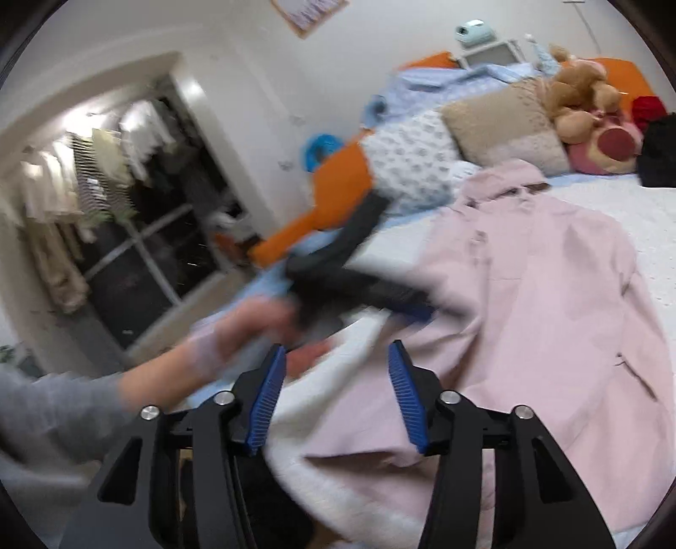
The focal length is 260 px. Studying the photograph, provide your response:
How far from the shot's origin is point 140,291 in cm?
219.9

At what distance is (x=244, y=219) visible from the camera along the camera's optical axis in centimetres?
202.5

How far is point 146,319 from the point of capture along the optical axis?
7.248ft

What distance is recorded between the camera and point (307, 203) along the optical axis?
184.5 centimetres

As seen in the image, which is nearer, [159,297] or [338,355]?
[338,355]

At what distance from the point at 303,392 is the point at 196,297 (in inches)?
101.58

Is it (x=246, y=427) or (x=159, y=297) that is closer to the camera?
(x=246, y=427)

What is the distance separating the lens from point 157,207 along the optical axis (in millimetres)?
2358

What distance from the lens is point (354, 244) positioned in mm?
243

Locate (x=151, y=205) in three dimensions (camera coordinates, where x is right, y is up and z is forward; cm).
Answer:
(-208.9, 85.7, 230.8)

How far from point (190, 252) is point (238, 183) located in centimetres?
141.8

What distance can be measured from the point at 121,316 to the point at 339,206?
2506mm

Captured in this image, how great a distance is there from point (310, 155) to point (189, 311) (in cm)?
201.4

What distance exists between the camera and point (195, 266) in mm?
2673

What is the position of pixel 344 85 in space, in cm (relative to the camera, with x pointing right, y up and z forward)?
(4.7, 119.4, 126.1)

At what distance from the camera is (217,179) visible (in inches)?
104.66

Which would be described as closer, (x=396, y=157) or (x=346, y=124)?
(x=396, y=157)
